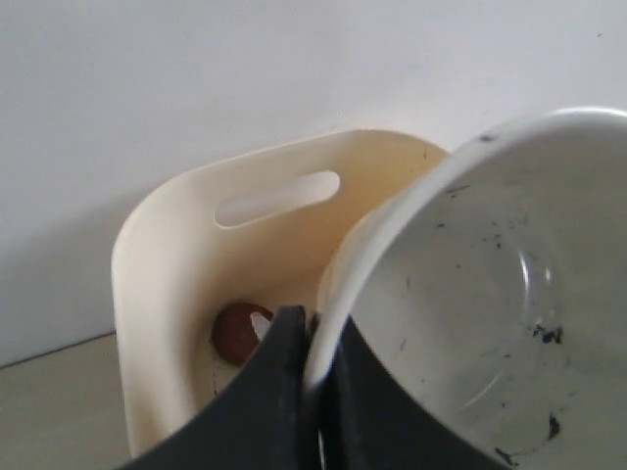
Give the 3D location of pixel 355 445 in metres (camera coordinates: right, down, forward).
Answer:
(0.006, 0.031, 0.064)

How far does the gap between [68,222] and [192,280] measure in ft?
0.238

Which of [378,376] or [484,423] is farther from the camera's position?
[484,423]

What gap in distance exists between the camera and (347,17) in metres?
0.209

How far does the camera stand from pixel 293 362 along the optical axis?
8.8 centimetres

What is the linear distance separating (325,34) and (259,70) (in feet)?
0.108

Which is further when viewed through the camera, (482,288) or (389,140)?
(389,140)

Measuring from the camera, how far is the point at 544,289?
0.162 meters

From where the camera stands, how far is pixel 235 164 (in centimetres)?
24.9

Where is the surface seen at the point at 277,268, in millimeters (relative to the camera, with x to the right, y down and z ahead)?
(-23, 38, 329)

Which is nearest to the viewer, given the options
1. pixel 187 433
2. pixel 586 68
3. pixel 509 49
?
pixel 187 433

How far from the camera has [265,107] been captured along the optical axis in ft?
0.760

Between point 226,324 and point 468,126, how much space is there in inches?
7.92

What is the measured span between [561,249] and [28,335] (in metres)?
0.301

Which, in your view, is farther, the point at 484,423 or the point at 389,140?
the point at 389,140

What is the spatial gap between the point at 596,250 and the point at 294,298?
0.226m

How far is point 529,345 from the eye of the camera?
0.163m

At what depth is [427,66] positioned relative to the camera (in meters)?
0.250

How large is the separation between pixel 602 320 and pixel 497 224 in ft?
0.144

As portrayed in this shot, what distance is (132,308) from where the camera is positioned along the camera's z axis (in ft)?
0.654

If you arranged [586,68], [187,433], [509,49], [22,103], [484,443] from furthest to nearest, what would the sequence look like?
1. [586,68]
2. [509,49]
3. [22,103]
4. [484,443]
5. [187,433]

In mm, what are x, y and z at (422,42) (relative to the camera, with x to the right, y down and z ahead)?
(54, -83, 236)

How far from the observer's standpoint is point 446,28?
0.770ft
